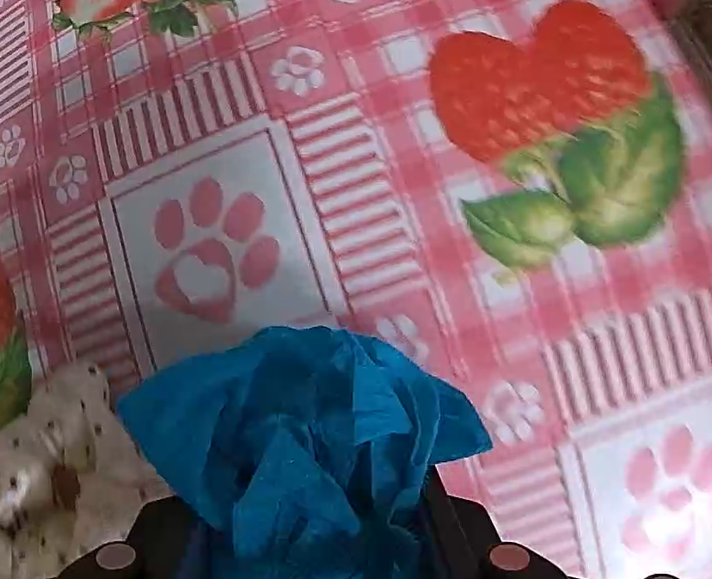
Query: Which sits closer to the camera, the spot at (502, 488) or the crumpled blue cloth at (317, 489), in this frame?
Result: The crumpled blue cloth at (317, 489).
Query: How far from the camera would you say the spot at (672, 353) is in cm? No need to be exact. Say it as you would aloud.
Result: Fifteen centimetres.
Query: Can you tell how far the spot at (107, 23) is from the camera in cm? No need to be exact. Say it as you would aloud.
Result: Eighteen centimetres.
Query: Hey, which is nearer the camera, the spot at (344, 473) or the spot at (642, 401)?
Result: The spot at (344, 473).
